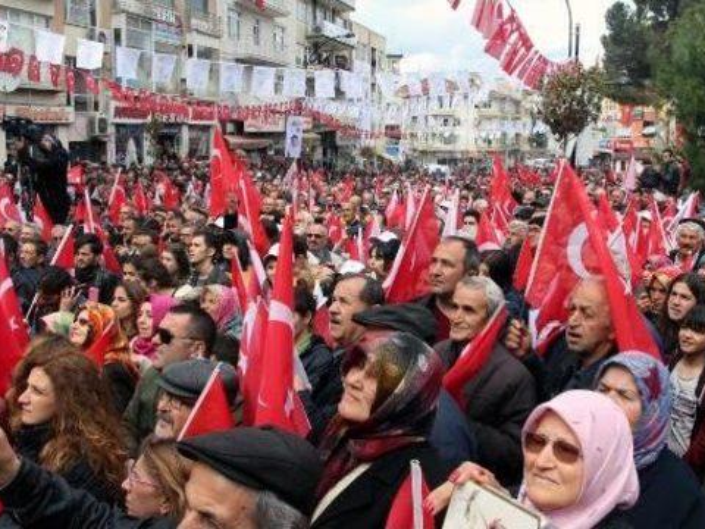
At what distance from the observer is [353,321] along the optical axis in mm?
4625

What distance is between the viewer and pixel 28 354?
3.57m

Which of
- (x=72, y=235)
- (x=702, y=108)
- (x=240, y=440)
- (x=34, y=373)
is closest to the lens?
(x=240, y=440)

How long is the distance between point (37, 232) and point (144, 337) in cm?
338

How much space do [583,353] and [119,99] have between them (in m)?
26.2

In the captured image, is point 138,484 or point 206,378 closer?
point 138,484

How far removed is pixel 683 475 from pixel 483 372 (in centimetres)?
107

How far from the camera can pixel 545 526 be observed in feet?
6.54

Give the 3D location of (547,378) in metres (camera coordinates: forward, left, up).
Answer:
(4.98, -1.02, -0.60)

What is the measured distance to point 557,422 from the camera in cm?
246

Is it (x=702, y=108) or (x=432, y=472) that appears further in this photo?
(x=702, y=108)

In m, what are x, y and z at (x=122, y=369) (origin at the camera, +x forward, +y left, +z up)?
(4.83, 1.16, -0.53)

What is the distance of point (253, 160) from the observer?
45.2m

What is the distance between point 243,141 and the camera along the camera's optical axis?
45944 mm

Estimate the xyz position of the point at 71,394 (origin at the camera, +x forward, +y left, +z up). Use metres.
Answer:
(3.51, 1.03, -0.48)

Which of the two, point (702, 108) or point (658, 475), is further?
point (702, 108)

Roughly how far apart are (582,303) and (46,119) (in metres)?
28.9

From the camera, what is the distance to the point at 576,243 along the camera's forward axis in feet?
17.6

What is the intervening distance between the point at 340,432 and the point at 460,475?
64cm

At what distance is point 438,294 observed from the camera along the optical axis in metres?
5.51

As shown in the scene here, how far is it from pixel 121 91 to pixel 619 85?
21.3m

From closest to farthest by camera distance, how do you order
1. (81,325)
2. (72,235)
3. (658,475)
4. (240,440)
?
(240,440) < (658,475) < (81,325) < (72,235)

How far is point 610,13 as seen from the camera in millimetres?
45787
